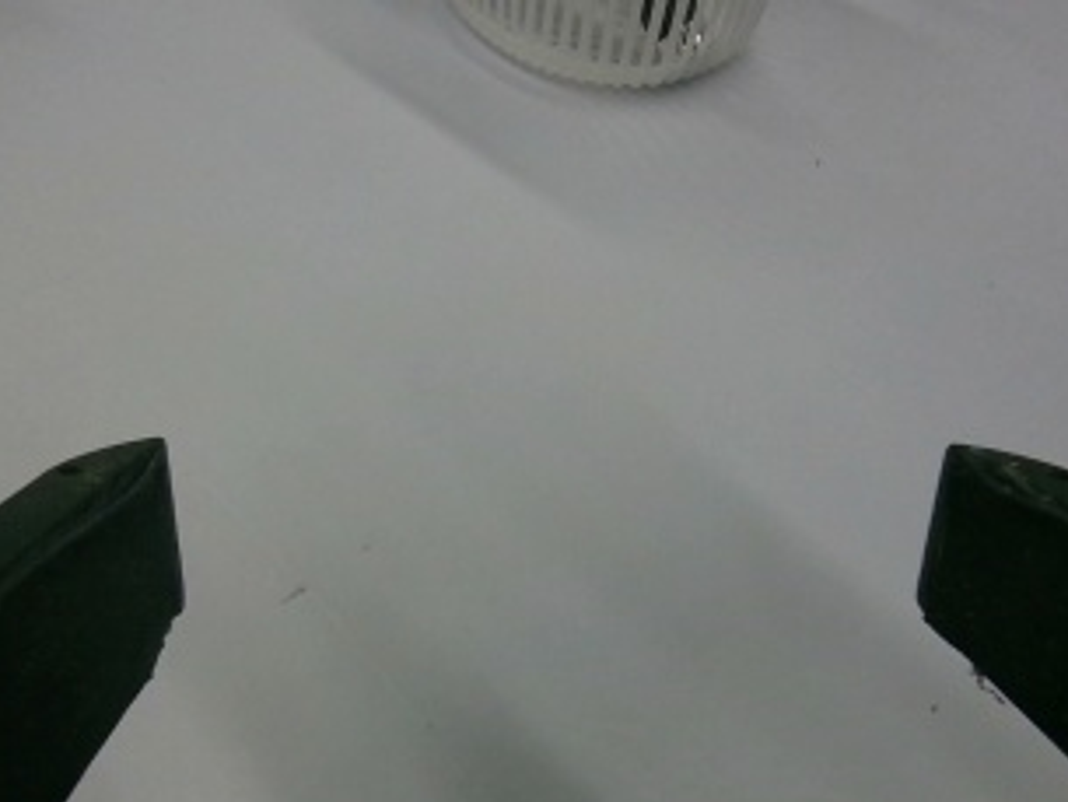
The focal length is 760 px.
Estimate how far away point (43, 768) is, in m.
0.06
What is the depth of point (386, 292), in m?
0.22
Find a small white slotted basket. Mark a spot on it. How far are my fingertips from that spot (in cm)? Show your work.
Where the fingertips would meet: pixel (541, 477), depth ≈ 11.2 cm
Small white slotted basket: pixel (604, 43), depth ≈ 25.3 cm
Forward = object depth - fingertip depth = 25.3 - 11.2 = 14.1 cm
Right of the fingertips ≈ 3.2 cm
Down from the fingertips ≈ -13.5 cm
Total distance = √(forward² + right² + down²) = √(14.1² + 3.2² + (-13.5)²) = 19.8 cm
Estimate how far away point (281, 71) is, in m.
0.28
